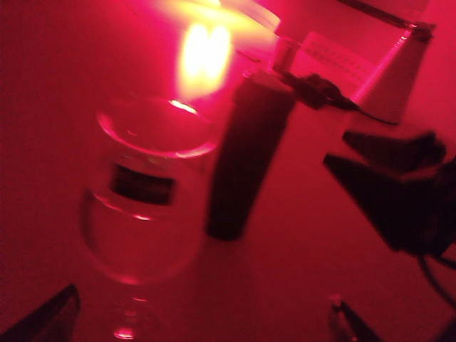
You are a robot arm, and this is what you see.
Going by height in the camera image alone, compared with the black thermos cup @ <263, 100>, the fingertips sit lower.
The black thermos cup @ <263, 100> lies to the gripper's right.
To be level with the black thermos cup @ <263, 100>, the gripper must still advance 24.1cm.
